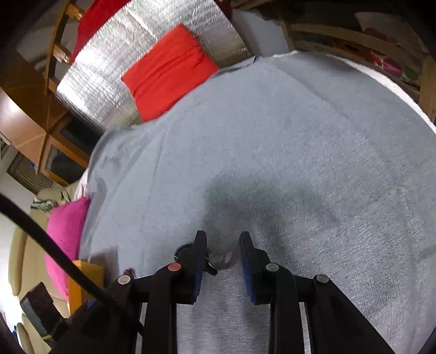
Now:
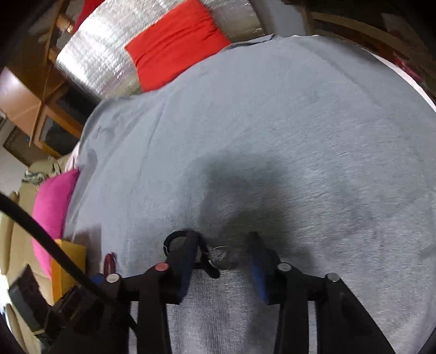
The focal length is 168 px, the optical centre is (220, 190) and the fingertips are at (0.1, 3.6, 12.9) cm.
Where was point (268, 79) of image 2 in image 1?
[250, 107]
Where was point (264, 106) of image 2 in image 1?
[248, 132]
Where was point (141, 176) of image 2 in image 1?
[151, 201]
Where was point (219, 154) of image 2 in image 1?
[214, 179]
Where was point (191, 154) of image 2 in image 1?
[191, 180]
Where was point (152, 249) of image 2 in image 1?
[166, 261]
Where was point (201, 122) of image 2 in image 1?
[198, 149]
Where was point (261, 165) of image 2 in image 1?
[248, 185]
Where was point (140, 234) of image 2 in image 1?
[154, 250]
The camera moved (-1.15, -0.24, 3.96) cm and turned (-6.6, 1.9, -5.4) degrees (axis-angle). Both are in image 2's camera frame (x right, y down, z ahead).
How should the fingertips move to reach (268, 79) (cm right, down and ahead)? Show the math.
Match in image 1: (250, 107)
Lens distortion: too large to triangulate
Depth: about 20.5 cm
Right of the camera: about 7.2 cm
Down from the camera: about -16.8 cm
Offset = (right, down, depth) - fingertips = (7.2, -16.8, 20.5) - (0.1, 3.6, 12.9) = (7.1, -20.4, 7.6) cm
Between the fingers? no
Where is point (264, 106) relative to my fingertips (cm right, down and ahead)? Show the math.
Match in image 1: (248, 132)
Lens distortion: too large to triangulate
Depth: about 18.2 cm
Right of the camera: about 5.4 cm
Down from the camera: about -10.4 cm
Offset = (right, down, depth) - fingertips = (5.4, -10.4, 18.2) - (0.1, 3.6, 12.9) = (5.3, -14.0, 5.3) cm
Between the fingers? no
